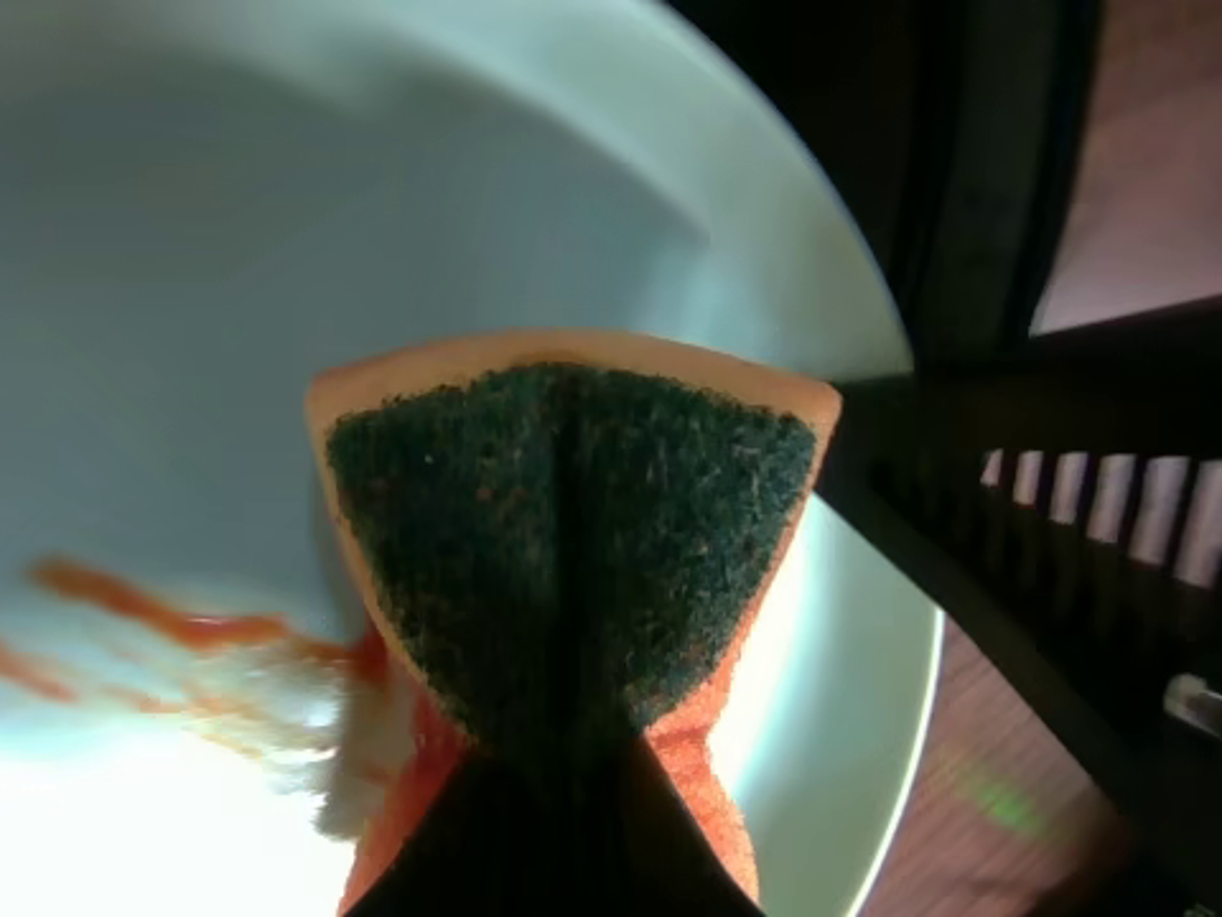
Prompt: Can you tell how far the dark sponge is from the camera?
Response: about 3.0 inches

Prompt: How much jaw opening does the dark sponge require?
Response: about 1.7 inches

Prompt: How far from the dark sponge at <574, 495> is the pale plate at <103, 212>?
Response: about 2.8 inches

